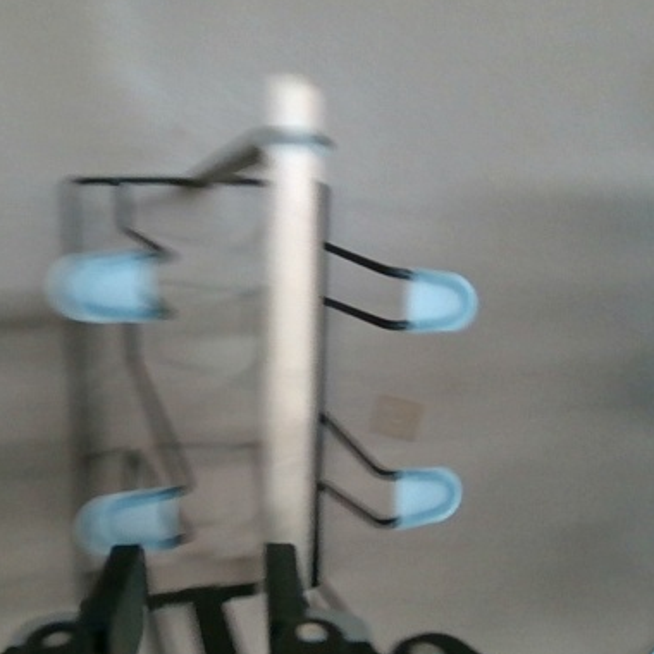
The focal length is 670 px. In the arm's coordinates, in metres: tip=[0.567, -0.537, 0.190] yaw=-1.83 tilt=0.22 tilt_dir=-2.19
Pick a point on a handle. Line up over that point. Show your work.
Handle: at (289, 357)
Going straight down, the gripper lands at: (180, 496)
Gap right in the image ≈ 0.033 m
Gap up in the image ≈ 0.047 m
Image right, in the arm's axes = (cos(yaw), sin(yaw)) = (cos(-1.83), sin(-1.83)) = (-0.256, -0.967)
Image up, in the arm's axes = (-sin(yaw), cos(yaw)) = (0.967, -0.256)
Move = gap right * image right + gap up * image up = 0.033 * (-0.256, -0.967) + 0.047 * (0.967, -0.256) = (0.037, -0.044) m
Target = tip + move = (0.567, -0.537) + (0.037, -0.044) = (0.604, -0.581) m
Length of the move = sqrt(0.037^2 + (-0.044)^2) = 0.057 m
Lined up already (within 0.02 m)? 0.057 >= 0.02, so no
